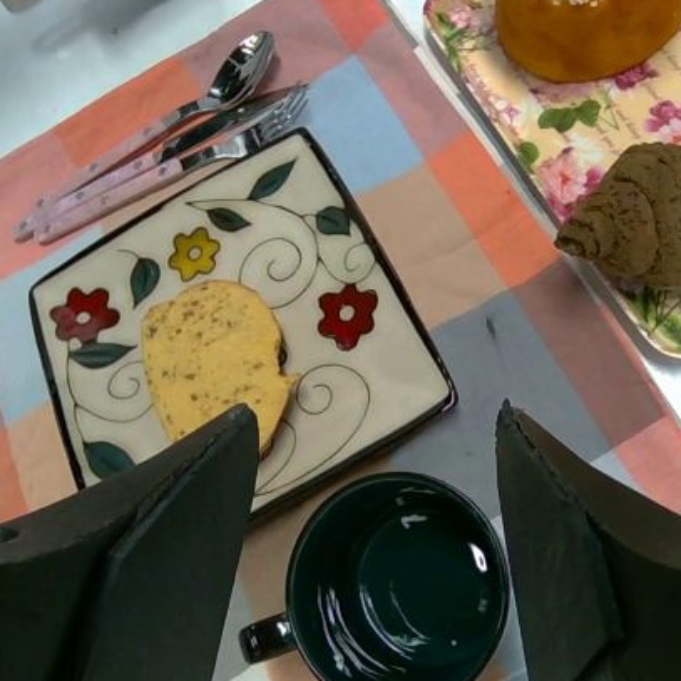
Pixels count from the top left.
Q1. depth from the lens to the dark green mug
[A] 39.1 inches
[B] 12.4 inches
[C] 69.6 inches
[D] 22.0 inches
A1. [B]

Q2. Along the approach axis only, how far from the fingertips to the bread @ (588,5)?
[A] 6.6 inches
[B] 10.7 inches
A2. [B]

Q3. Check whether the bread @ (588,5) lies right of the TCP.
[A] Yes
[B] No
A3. [A]

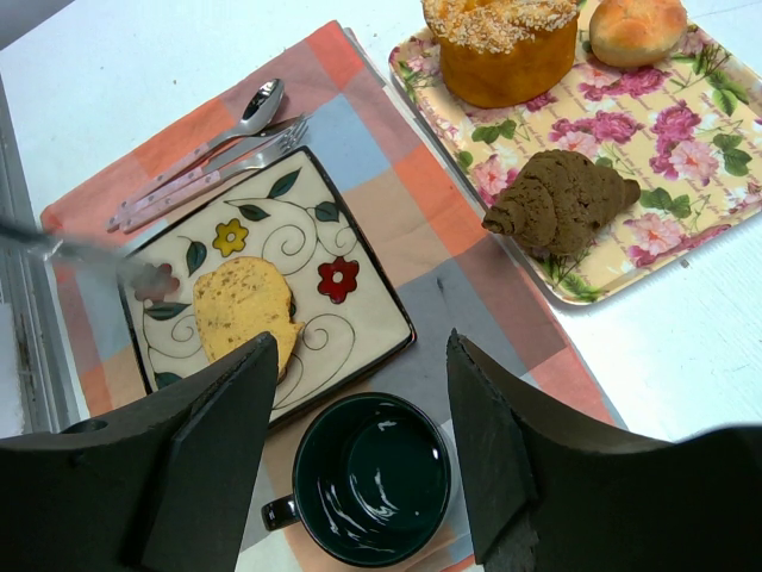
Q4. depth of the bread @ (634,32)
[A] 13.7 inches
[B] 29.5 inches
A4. [A]

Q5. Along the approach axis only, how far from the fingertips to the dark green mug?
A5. 0.5 inches

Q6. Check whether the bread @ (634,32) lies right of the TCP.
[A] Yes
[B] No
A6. [A]

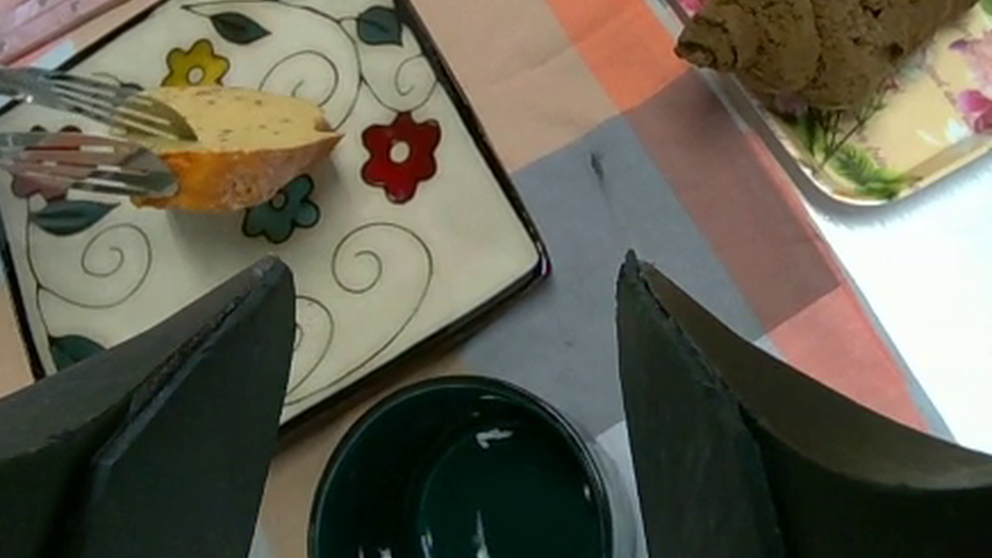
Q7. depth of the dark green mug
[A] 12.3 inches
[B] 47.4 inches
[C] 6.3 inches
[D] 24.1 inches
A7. [A]

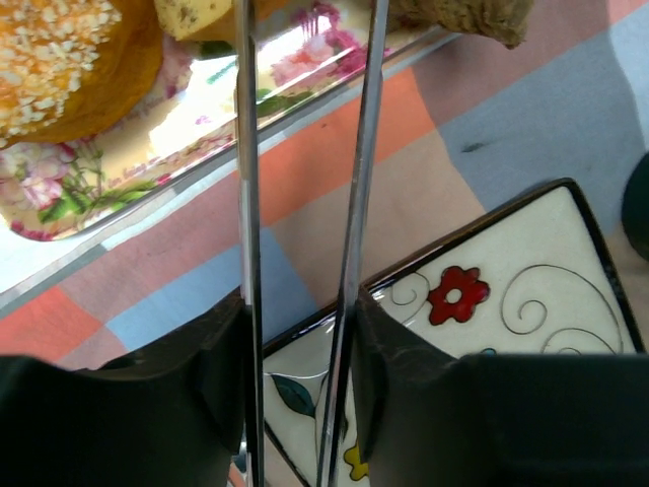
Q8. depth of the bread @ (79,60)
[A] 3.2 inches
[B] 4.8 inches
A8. [B]

